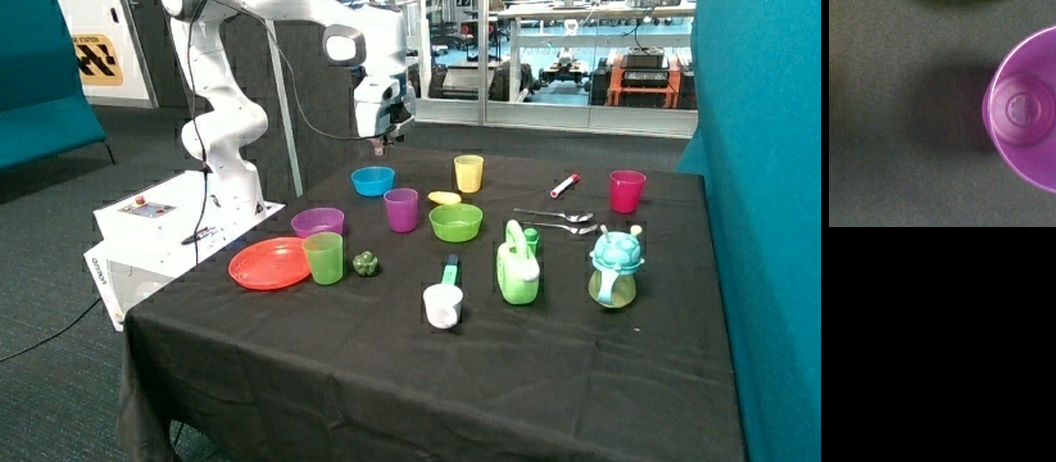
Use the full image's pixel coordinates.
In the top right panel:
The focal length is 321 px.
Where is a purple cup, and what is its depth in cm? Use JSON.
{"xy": [1049, 111], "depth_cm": 22.3}
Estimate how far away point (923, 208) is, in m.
0.230
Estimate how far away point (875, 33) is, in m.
0.230
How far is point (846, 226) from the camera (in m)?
0.232
